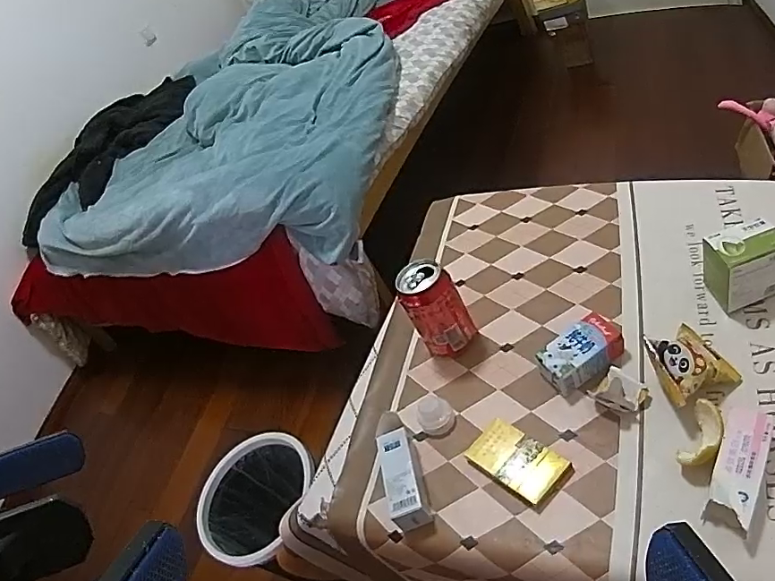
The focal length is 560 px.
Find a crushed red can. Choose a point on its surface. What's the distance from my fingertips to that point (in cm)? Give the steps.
Where the fingertips would meet: at (420, 521), depth ~ 12.9 cm
Crushed red can: at (442, 320), depth ~ 63.8 cm
Ahead = object depth - fingertip depth = 63.8 - 12.9 = 50.9 cm
Right of the fingertips ~ 3.0 cm
Down from the fingertips ~ -9.2 cm
Straight-line distance = sqrt(ahead**2 + right**2 + down**2) = sqrt(50.9**2 + 3.0**2 + (-9.2)**2) = 51.8 cm
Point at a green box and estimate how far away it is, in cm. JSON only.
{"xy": [745, 262], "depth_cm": 50.0}
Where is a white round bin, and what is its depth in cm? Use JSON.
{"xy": [258, 481], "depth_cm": 103.5}
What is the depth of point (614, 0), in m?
2.213
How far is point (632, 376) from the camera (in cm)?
56.4
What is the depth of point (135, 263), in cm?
132.3
